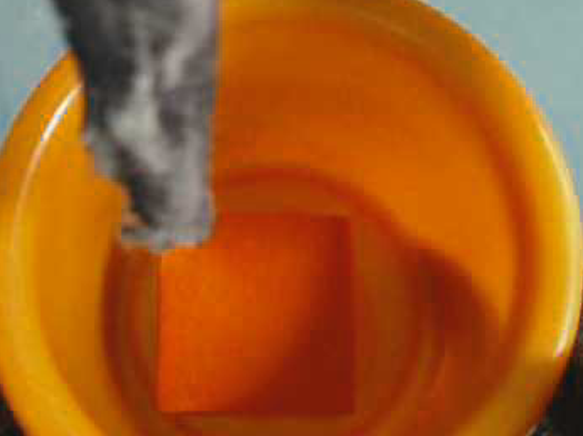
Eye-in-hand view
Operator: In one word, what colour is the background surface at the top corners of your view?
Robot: Blue-grey
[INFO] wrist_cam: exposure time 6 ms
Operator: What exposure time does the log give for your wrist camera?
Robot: 6 ms
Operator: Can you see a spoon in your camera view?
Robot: No, there is no spoon in view.
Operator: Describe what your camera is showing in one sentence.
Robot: A round, glossy yellow-orange container is seen from above with an orange square-shaped object at its bottom, while a mottled grey, rough-edged finger-like shape reaches in from the upper left.
Operator: Would you say the cup @ (459, 172) is behind the spot at pixel (27, 68), depth-wise, from the camera's view?
Robot: no
